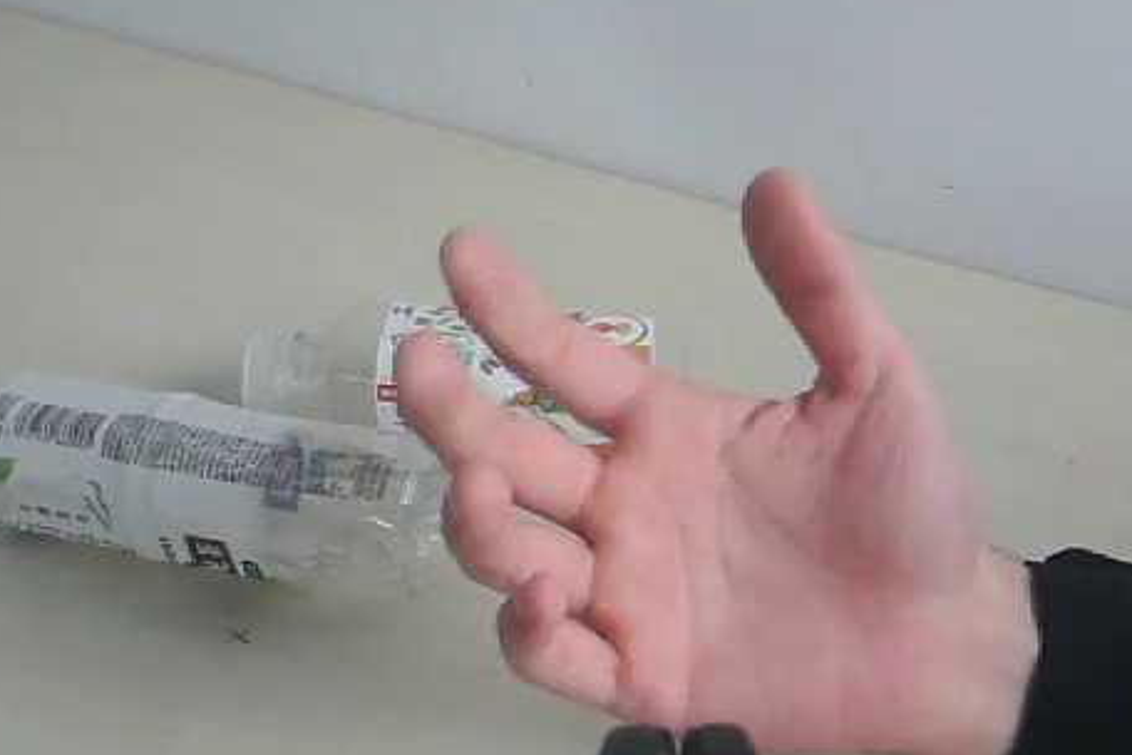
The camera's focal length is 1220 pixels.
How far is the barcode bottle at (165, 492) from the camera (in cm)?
44.8
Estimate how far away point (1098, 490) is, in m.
0.551
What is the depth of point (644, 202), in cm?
69.6
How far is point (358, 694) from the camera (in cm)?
44.1
